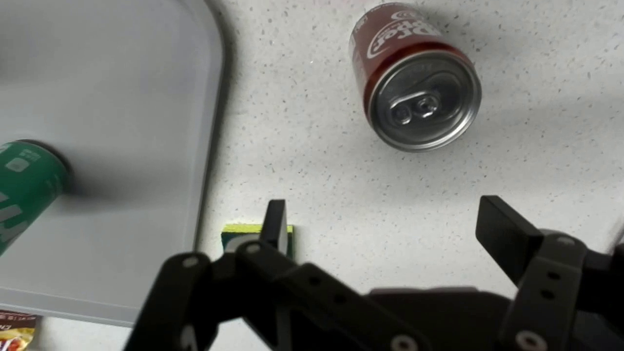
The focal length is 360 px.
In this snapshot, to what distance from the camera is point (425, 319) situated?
0.08 m

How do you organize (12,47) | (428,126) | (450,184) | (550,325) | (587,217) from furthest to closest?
(587,217), (450,184), (12,47), (428,126), (550,325)

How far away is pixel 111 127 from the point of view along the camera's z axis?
292mm

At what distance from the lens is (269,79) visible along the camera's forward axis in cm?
27.3

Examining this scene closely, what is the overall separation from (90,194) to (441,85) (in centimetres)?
32.3

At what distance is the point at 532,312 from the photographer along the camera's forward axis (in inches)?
2.98

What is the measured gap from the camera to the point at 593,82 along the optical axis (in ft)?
0.91

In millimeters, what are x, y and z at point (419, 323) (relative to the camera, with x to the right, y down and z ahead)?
(24, 35, 82)

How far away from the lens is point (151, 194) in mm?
335

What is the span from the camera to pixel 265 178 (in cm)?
32.8

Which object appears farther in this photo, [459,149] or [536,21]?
[459,149]

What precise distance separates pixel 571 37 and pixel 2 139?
0.45 metres

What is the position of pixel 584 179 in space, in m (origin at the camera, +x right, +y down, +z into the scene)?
(0.251, 0.007, 0.332)

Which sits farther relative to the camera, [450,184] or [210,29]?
[450,184]

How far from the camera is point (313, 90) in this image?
0.28 meters

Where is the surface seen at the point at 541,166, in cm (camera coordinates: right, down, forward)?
(20.6, -0.4, 32.4)

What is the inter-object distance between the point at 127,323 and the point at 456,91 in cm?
45.9

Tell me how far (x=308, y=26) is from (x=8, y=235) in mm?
258

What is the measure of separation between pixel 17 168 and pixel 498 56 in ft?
1.22

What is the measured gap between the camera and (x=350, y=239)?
1.234ft

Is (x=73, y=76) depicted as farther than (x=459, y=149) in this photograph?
No

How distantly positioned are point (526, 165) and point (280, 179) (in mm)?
224

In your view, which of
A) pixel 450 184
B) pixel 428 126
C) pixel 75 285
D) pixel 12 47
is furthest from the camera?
pixel 75 285
